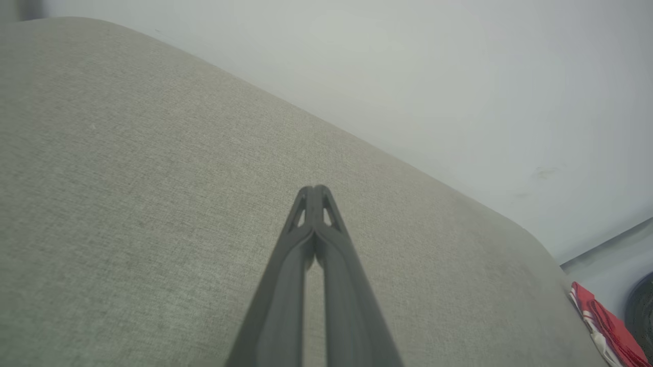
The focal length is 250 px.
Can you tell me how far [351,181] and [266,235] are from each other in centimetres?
15.8

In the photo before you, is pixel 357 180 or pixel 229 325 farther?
pixel 357 180

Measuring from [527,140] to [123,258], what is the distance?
0.879 meters

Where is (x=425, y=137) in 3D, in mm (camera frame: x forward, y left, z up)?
(686, -275, 100)

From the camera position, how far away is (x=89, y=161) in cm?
19.0

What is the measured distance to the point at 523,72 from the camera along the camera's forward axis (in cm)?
57.7

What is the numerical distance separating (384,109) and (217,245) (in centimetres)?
55.5

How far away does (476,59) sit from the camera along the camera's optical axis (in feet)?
1.857

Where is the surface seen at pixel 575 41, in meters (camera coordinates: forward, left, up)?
(0.532, -0.564, 0.299)

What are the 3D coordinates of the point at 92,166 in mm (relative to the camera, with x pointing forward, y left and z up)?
(188, 181, 5)

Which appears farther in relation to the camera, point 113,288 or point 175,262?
point 175,262

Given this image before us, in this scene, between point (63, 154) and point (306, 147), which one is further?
point (306, 147)

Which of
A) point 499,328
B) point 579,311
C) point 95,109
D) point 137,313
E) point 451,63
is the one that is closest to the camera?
point 137,313

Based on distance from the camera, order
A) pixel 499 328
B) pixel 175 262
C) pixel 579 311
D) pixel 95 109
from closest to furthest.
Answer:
pixel 175 262, pixel 95 109, pixel 499 328, pixel 579 311

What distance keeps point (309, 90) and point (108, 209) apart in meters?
0.523

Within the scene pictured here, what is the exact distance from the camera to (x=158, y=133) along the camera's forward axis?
0.244m

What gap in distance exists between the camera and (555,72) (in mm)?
571

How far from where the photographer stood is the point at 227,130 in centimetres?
29.8

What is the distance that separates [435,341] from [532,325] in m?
0.200

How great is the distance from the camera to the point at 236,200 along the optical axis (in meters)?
0.233

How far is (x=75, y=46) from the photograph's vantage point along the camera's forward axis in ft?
0.941

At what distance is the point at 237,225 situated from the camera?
216mm

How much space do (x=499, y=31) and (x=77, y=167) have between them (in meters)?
0.733
